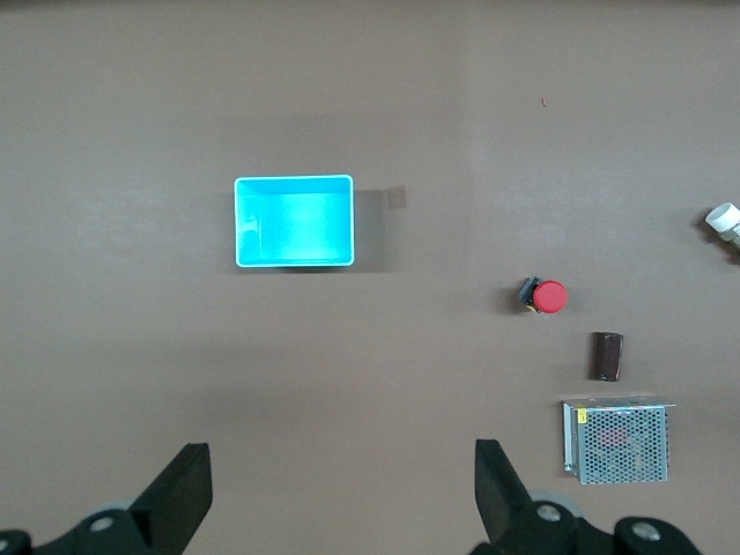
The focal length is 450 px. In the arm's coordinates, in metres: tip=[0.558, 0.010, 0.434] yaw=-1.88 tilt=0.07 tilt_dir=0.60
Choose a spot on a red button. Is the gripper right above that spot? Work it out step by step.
Red button: pixel (550, 295)
Where the gripper would land: (385, 313)
Gap right in the picture ≈ 0.199 m
Gap up in the picture ≈ 0.028 m
Picture right, in the arm's axes = (cos(yaw), sin(yaw)) = (cos(-1.88), sin(-1.88)) = (-0.304, -0.953)
Picture up, in the arm's axes = (-sin(yaw), cos(yaw)) = (0.953, -0.304)
Move = gap right · picture right + gap up · picture up = 0.199 · (-0.304, -0.953) + 0.028 · (0.953, -0.304) = (-0.034, -0.198) m
Target = tip + move = (0.558, 0.010) + (-0.034, -0.198) = (0.524, -0.188) m
Length of the move = √((-0.034)² + (-0.198)²) = 0.201 m
Lined up (within 0.02 m)? 0.201 ≥ 0.02, so no
